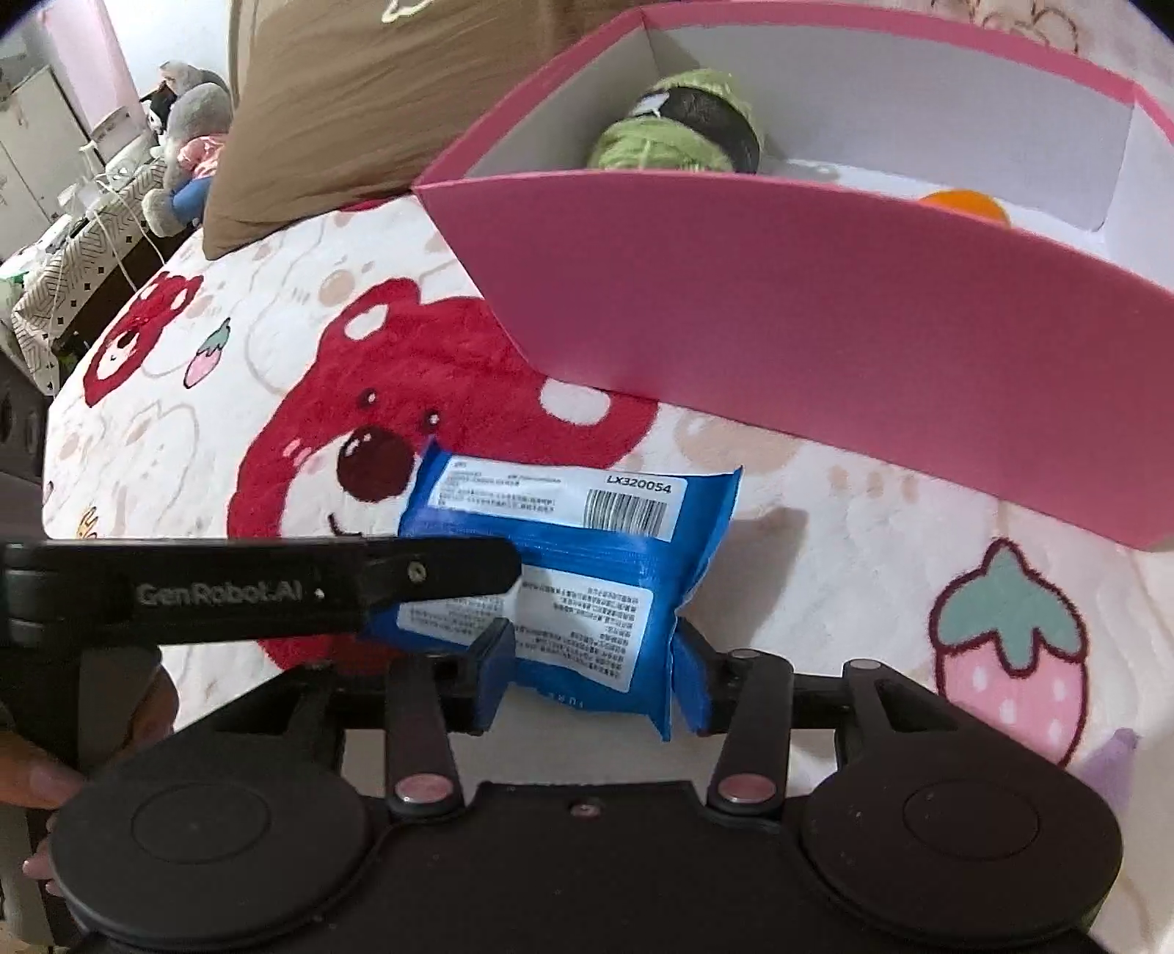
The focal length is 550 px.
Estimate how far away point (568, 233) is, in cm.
14.8
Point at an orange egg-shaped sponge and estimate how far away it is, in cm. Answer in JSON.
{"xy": [960, 200], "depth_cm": 17.1}
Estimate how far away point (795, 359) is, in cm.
15.4
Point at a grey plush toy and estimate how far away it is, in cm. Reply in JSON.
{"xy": [185, 197], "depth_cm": 76.3}
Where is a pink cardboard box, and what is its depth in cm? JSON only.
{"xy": [813, 303], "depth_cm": 12.9}
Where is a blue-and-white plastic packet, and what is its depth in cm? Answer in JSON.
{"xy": [613, 548], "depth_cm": 13.5}
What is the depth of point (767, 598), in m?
0.17
